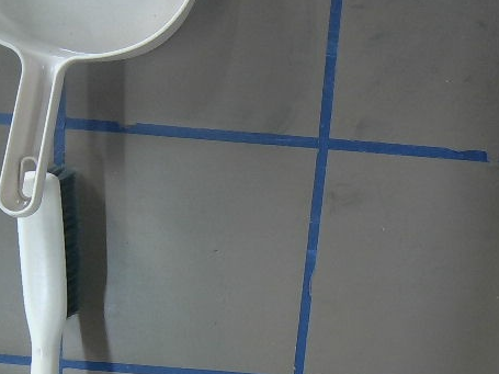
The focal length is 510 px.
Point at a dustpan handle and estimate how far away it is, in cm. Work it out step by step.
Location: (30, 145)
Edges: (17, 217), (43, 59)
Apparent span = √((43 - 17)² + (217 - 59)²) = 160 px
Actual span ≈ 12.9 cm
Distance = focal length · actual span / apparent span = 510 · 12.9 / 160 = 41.1 cm
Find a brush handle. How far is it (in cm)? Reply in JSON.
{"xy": [42, 239], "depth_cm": 43.8}
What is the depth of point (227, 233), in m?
0.494
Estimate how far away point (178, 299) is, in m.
0.507
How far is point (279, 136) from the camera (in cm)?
47.6
